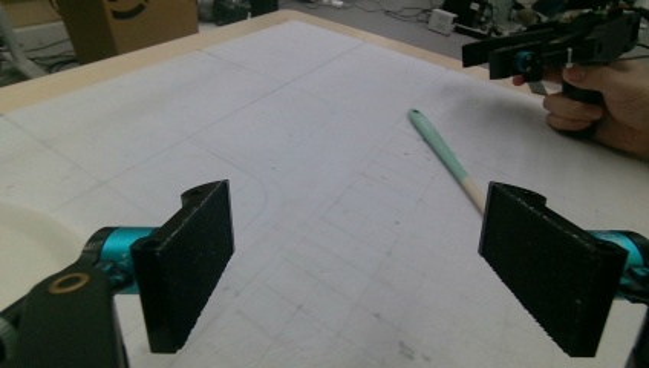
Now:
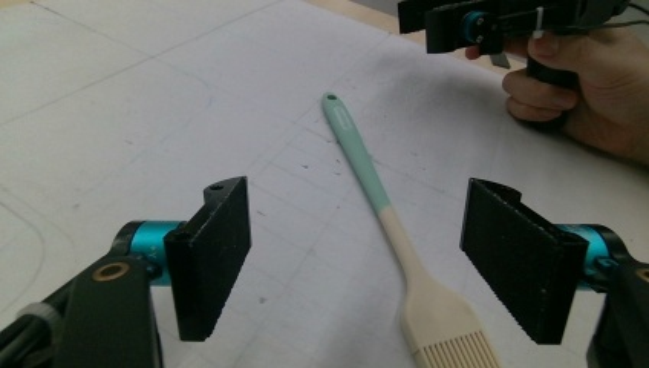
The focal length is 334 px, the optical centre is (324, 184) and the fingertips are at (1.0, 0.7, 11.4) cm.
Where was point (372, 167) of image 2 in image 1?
[452, 155]
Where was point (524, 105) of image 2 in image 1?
[561, 118]
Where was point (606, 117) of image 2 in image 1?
[628, 124]
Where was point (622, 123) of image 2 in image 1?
[641, 129]
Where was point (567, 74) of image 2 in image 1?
[593, 93]
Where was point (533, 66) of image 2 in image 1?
[566, 89]
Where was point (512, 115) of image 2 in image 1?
[551, 127]
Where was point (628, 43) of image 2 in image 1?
[639, 71]
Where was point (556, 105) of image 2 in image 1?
[586, 116]
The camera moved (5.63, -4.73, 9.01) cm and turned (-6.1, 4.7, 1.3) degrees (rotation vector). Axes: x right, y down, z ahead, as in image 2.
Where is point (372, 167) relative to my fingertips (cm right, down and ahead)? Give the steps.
Match in image 1: (452, 155)
Lens distortion: small
Without the rotation = (452, 155) rotated by (6.1, -4.7, -1.3) degrees = (422, 117)
Disparity in x = 422 - 372 = 50 px
Pixels from centre = 422 - 324 = 98 px
Depth = (focal length * move right - pixels from centre * move ahead) / disparity = (334 * 5.63 - 98 * 9.01) / 50 = (1880.42 - 882.98) / 50 = 997.44 / 50 = 19.9 cm
Right of the camera = (x - centre x) * depth / focal length = (372 - 324) * 19.9 / 334 = 2.9 cm
Down from the camera = (y - centre y) * depth / focal length = (167 - 184) * 19.9 / 334 = -1.0 cm
Offset = (right, down, depth) - fingertips = (2.9, -1.0, 19.9) - (1.0, 0.7, 11.4) = (1.9, -1.7, 8.5) cm
Between the fingers? no
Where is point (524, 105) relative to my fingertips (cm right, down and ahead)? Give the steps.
Match in image 1: (561, 118)
Lens distortion: small
Without the rotation = (561, 118) rotated by (6.1, -4.7, -1.3) degrees = (526, 80)
Disparity in y = 80 - 105 = -25 px
Pixels from centre = 80 - 184 = -104 px
Depth = (focal length * move down - pixels from centre * move ahead) / disparity = (334 * (-4.73) - (-104) * 9.01) / (-25) = (-1579.82 - (-937.04)) / (-25) = -642.78 / (-25) = 25.7 cm
Right of the camera ≈ 15.5 cm
Down from the camera ≈ -6.2 cm
Offset = (right, down, depth) - fingertips = (15.5, -6.2, 25.7) - (1.0, 0.7, 11.4) = (14.5, -6.9, 14.3) cm
Between the fingers? no
